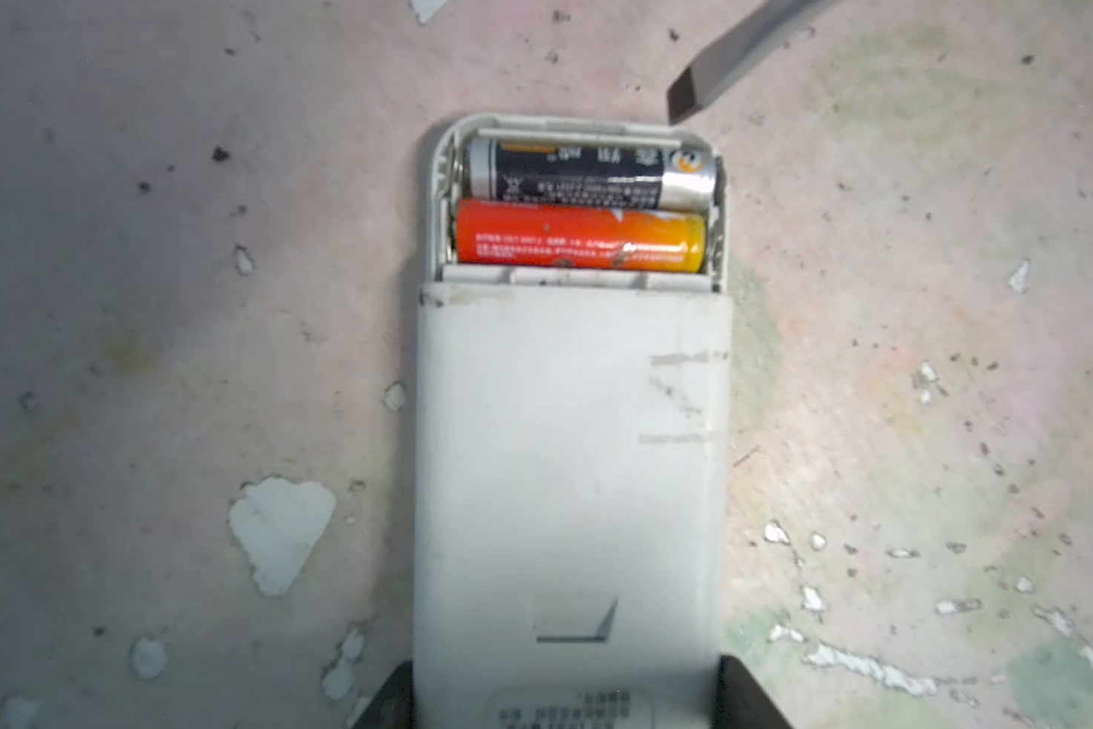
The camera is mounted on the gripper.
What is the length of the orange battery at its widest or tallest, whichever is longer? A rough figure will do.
4 centimeters
